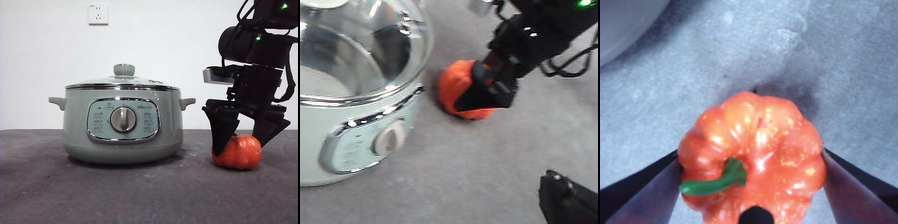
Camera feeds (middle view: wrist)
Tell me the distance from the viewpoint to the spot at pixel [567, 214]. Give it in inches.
The spot at pixel [567, 214] sits about 5 in away.

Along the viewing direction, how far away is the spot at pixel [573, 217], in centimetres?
I'd say 12 cm.

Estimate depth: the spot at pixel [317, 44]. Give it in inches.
Estimated at 20 in.

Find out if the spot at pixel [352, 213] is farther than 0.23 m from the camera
Yes.

